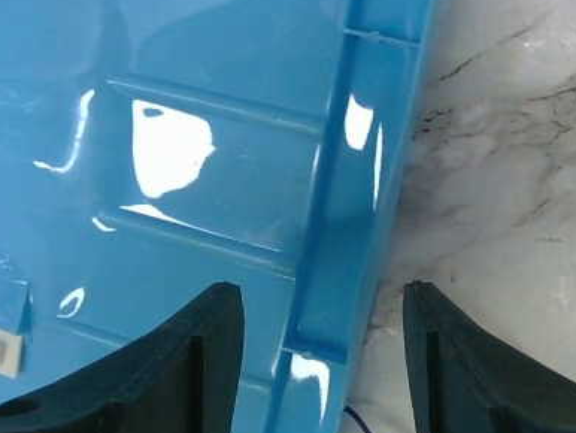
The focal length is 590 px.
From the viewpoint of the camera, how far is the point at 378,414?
0.19 meters

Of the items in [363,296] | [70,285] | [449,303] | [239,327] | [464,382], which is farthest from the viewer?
[70,285]

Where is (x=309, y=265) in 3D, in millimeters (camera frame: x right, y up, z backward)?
(7, -15, -176)

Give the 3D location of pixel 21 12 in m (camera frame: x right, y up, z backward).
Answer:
(-0.078, 0.060, -0.181)

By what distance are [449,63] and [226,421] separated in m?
0.11

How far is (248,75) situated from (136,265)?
0.07 m

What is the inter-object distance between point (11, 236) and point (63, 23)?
0.07m

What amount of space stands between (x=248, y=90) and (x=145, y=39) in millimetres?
33

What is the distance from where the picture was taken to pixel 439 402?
0.319ft

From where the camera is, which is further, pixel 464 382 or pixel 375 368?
pixel 375 368

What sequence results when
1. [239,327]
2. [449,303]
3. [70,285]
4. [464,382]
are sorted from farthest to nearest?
[70,285], [239,327], [449,303], [464,382]

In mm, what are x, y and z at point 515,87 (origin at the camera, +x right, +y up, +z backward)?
(61, 35, -152)

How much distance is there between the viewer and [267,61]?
0.535 ft

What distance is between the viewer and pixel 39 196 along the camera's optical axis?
0.636ft

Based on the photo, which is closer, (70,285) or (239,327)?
(239,327)

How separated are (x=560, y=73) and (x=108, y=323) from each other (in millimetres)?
158

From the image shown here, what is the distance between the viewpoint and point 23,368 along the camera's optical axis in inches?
8.41

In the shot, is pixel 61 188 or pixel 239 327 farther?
pixel 61 188

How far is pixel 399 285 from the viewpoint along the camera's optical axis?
17.5cm

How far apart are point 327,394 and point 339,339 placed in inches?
0.74

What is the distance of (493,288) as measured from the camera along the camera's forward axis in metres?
0.17

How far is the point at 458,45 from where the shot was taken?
6.05 inches

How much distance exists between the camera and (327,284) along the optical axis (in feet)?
0.58
